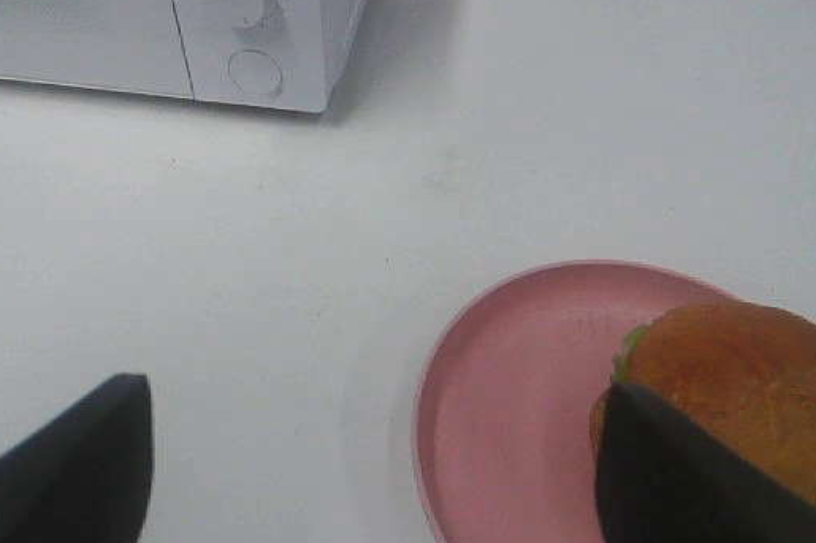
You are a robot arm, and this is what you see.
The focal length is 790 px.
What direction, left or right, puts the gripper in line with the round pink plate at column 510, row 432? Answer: right
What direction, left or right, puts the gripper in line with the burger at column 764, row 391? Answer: right
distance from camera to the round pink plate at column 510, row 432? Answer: 380 mm
